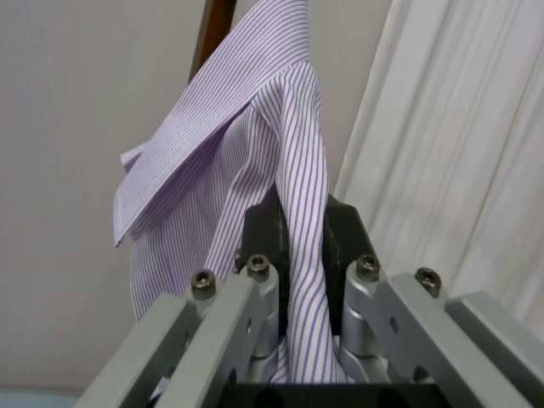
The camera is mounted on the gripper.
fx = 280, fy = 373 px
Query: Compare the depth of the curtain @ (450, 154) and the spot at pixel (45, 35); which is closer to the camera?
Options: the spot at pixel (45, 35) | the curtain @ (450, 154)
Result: the spot at pixel (45, 35)
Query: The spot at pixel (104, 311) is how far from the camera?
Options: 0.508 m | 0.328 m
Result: 0.508 m
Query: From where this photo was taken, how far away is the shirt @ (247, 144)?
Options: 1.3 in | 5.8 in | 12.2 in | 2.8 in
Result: 5.8 in
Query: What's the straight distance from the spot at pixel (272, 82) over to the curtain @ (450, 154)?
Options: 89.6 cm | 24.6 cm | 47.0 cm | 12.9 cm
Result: 47.0 cm
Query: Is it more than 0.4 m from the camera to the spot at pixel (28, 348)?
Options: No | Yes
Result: Yes
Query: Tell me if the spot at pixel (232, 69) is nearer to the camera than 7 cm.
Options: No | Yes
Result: No
